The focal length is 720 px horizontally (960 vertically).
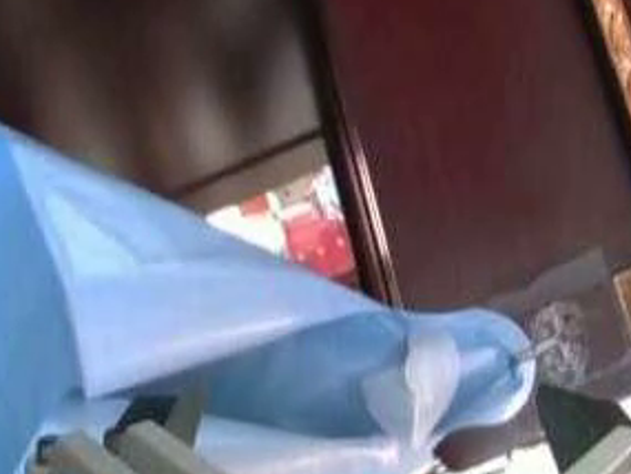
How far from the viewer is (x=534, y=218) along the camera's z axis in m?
0.347

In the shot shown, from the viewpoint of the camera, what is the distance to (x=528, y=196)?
34.9 centimetres

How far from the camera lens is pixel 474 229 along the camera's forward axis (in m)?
0.349

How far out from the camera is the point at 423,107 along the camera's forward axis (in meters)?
0.361

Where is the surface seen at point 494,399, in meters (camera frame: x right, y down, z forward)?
(0.078, 0.053, 0.317)

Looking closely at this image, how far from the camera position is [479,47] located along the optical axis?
1.190 feet

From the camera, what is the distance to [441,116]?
1.178 feet

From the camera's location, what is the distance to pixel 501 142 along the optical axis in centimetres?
35.4

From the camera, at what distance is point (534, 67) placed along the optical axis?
358 millimetres

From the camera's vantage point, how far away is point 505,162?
1.156ft
